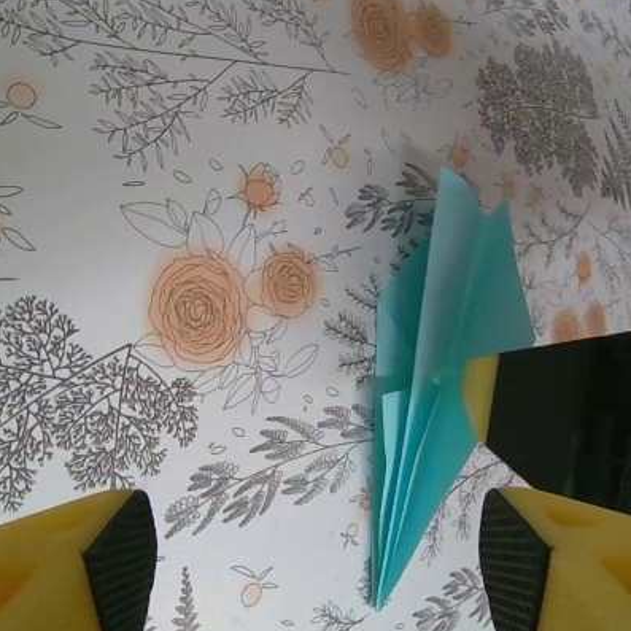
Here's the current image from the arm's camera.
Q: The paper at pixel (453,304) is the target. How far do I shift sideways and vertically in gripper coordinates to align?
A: right by 6.7 cm, down by 6.2 cm
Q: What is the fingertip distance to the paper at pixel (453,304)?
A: approximately 21.2 cm
